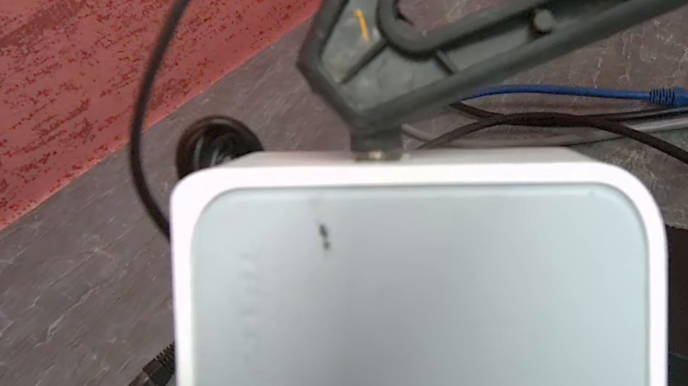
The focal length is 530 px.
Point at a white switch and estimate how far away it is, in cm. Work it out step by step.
Location: (420, 365)
Endpoints: (177, 372), (666, 369)
Apparent size = sqrt((666 - 177)^2 + (372 - 369)^2) = 489 px
Actual size: about 6.9 cm
Depth = focal length * actual size / apparent size = 530 * 6.9 / 489 = 7.5 cm
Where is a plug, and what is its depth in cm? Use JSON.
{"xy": [381, 149], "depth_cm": 8.2}
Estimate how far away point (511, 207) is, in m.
0.074
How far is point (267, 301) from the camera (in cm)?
7.4
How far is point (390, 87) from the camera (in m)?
0.077
